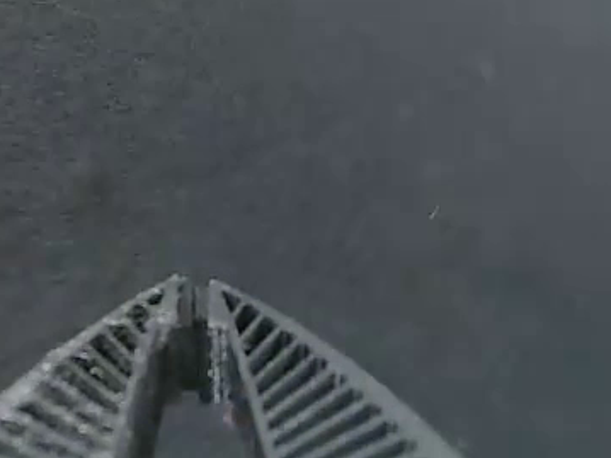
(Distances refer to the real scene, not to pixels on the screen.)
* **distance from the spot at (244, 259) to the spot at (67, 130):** 6.8 centimetres
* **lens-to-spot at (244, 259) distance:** 21.9 centimetres
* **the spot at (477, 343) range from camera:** 22.1 centimetres
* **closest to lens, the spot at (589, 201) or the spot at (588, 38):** the spot at (589, 201)
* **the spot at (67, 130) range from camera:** 23.0 centimetres
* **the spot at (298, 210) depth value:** 23.3 centimetres
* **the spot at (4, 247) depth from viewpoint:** 20.4 centimetres
